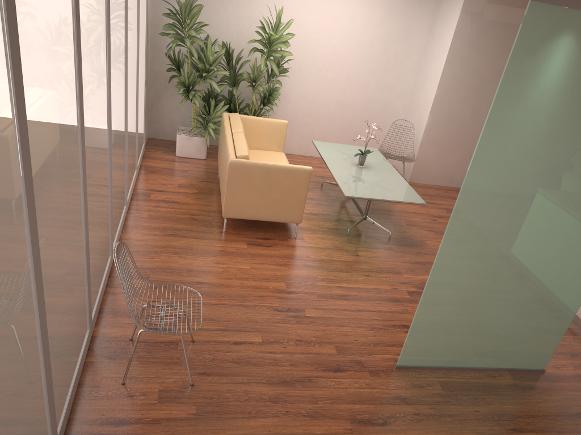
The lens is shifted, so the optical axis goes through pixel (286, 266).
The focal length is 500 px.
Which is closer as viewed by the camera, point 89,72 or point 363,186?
point 89,72

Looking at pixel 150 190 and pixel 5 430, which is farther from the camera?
pixel 150 190

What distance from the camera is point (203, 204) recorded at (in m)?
5.82

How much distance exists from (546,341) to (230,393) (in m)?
2.51

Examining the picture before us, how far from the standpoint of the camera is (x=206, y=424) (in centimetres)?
311

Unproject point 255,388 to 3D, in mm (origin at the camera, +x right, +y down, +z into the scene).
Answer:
(-215, 841, 3441)

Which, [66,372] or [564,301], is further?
[564,301]

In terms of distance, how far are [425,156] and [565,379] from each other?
170 inches

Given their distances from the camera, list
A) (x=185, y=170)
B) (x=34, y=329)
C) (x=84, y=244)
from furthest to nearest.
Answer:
(x=185, y=170) > (x=84, y=244) > (x=34, y=329)

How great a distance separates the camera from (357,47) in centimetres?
728

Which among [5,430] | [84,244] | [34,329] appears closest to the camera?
[5,430]

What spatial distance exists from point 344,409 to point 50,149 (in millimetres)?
2390

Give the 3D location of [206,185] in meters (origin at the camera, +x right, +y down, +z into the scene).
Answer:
(-1.01, -1.02, 6.33)

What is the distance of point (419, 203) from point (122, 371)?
3.58 metres

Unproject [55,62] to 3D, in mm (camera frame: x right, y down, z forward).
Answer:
(-1015, -894, 2197)

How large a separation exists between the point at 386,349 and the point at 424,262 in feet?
5.72

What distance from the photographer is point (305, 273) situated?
16.0ft

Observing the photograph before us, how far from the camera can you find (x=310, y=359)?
12.4ft

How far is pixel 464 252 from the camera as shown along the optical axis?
3.38 metres

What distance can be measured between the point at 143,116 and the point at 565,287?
534cm

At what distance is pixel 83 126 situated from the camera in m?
2.84

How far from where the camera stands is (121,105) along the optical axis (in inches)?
173

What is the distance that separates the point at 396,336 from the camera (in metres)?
4.22
